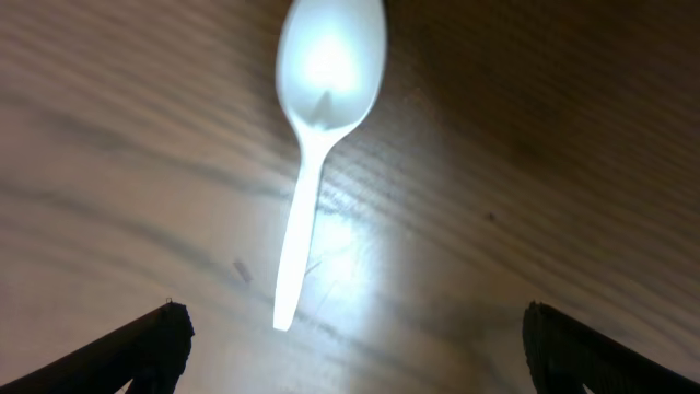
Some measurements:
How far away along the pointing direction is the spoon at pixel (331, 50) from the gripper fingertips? 0.065 m
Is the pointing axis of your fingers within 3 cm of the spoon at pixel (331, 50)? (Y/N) N
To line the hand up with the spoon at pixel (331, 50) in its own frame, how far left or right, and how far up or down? left by 0.007 m; up by 0.063 m
